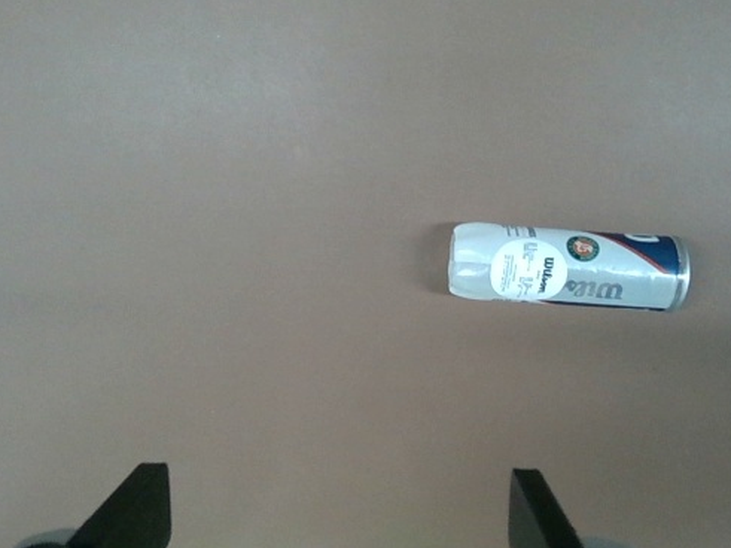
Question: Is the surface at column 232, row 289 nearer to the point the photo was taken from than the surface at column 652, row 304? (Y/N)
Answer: N

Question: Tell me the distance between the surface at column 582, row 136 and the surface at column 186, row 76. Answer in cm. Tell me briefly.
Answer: 40.3 centimeters

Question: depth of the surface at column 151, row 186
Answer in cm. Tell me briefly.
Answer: Approximately 61.8 centimeters.

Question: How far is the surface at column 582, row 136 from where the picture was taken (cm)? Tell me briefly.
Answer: About 56.9 centimeters from the camera.

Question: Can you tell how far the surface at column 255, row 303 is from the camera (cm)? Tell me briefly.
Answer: Its depth is about 63.5 centimeters.

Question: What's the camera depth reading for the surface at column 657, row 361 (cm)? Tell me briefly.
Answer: 60.9 centimeters or so.

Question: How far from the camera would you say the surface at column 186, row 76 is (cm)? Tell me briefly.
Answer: The camera is 59.1 centimeters from the surface at column 186, row 76.

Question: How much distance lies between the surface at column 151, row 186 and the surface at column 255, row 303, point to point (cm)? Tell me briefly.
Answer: It comes to 16.5 centimeters.

